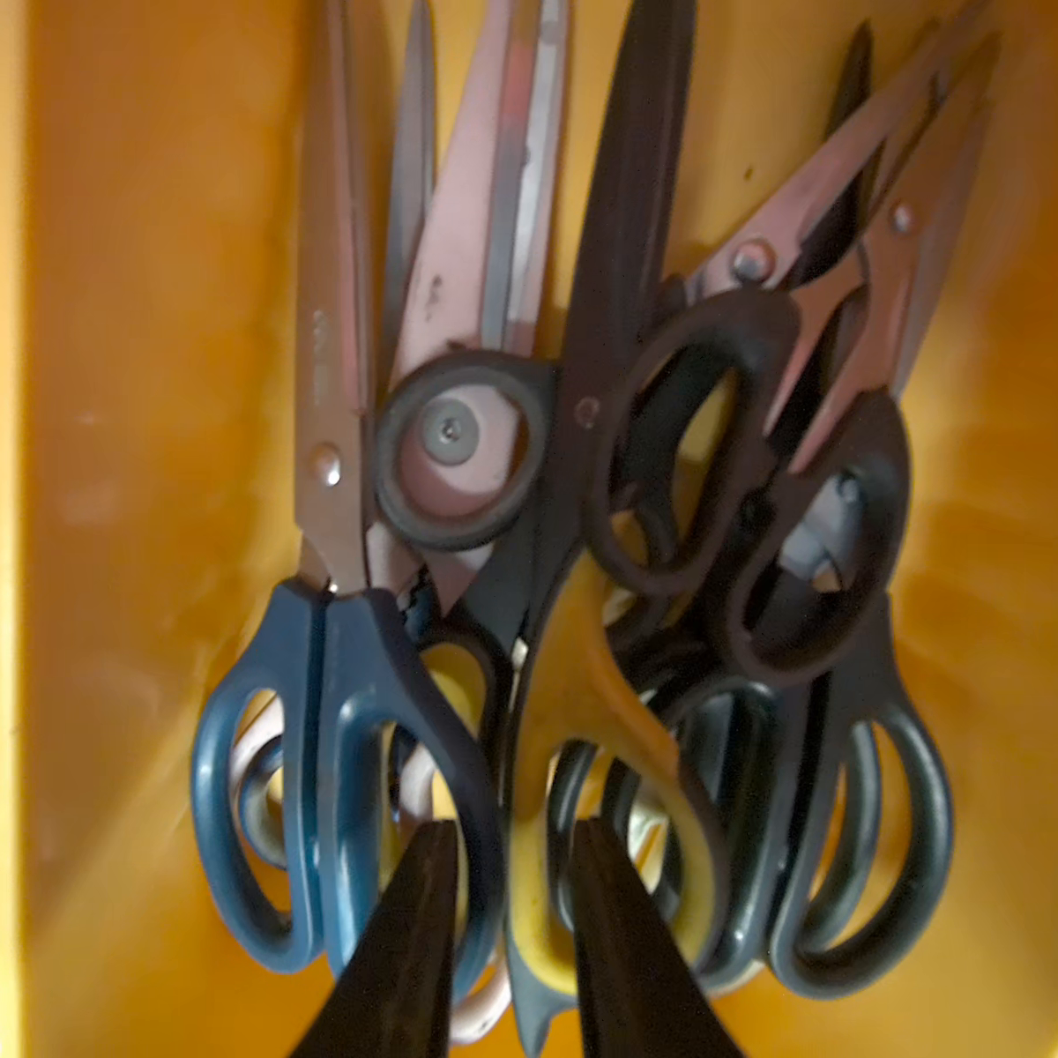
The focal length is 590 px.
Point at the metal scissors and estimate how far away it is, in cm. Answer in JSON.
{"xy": [331, 651], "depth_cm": 9.6}
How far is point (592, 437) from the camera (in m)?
0.09
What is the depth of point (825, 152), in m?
0.10
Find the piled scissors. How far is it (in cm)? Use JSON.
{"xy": [508, 504], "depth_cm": 9.9}
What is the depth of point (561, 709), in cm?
9.7
